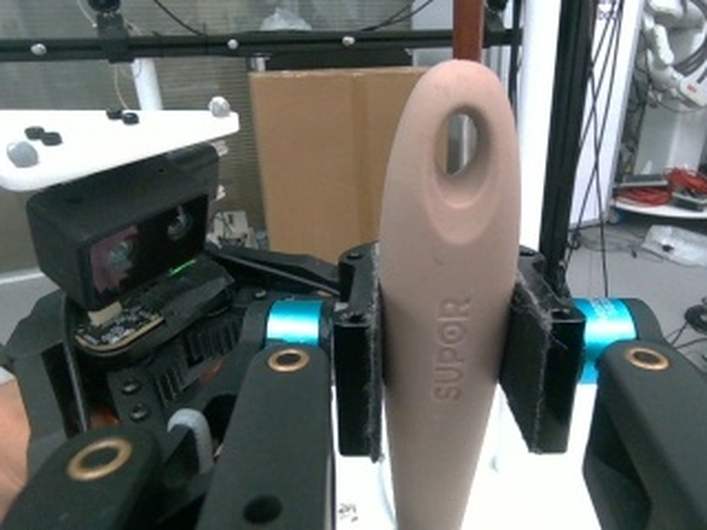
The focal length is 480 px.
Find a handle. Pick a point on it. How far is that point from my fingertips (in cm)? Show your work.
Where the fingertips would meet: pixel (425, 291), depth ≈ 11.2 cm
Handle: pixel (449, 288), depth ≈ 8.5 cm
Ahead = object depth - fingertip depth = 8.5 - 11.2 = -2.7 cm
Right of the fingertips ≈ 0.2 cm
Down from the fingertips ≈ -0.2 cm
Straight-line distance = √(ahead² + right² + down²) = √((-2.7)² + 0.2² + (-0.2)²) = 2.7 cm
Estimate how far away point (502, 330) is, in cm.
9.2
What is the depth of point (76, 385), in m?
0.13
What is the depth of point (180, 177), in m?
0.16
